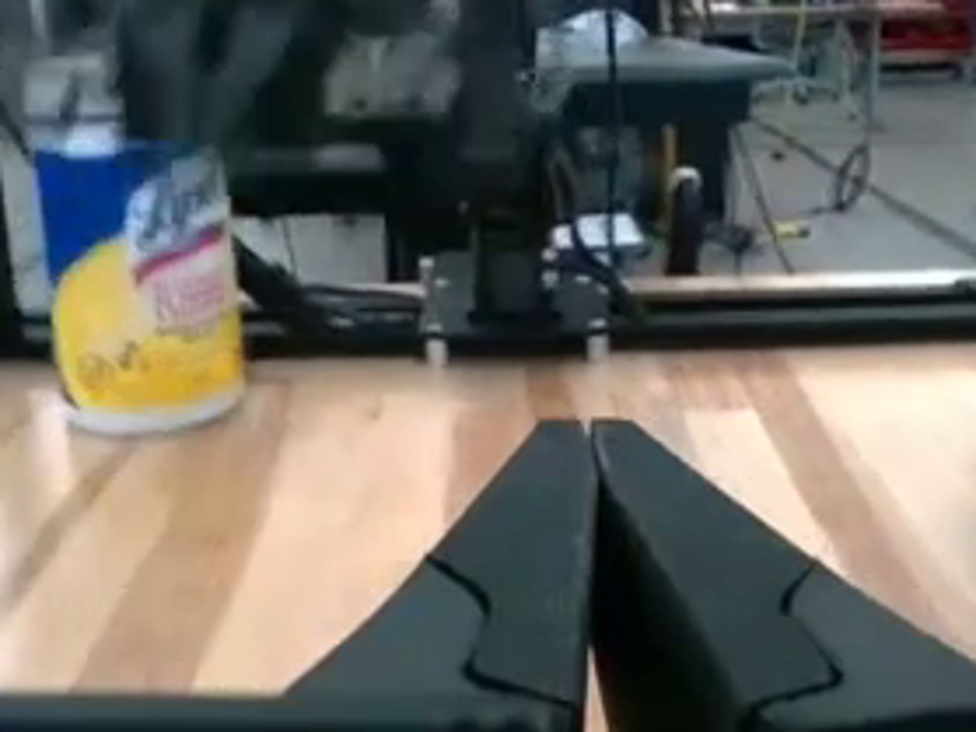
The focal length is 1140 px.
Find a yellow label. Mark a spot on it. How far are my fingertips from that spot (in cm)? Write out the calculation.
Where the fingertips would meet: at (589, 466), depth ~ 10.9 cm
Yellow label: at (148, 351), depth ~ 63.4 cm
Forward = object depth - fingertip depth = 63.4 - 10.9 = 52.5 cm
Right of the fingertips ~ -19.5 cm
Down from the fingertips ~ 2.6 cm
Distance = sqrt(forward**2 + right**2 + down**2) = sqrt(52.5**2 + (-19.5)**2 + 2.6**2) = 56.1 cm
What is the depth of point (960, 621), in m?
0.447
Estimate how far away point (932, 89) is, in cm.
545.0
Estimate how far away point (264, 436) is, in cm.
64.3
